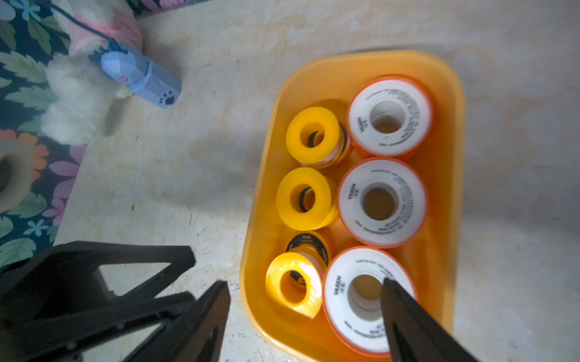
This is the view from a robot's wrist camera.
Q: Which way, and how far, should the hand shift sideways to be centered on the white plush toy located at [78, 93]? Tell me briefly.
A: Should be 311 mm to the left.
Q: Estimate how much forward motion is left before the fingertips draw level with the white plush toy located at [78, 93]. Tell me briefly.
A: Roughly 239 mm.
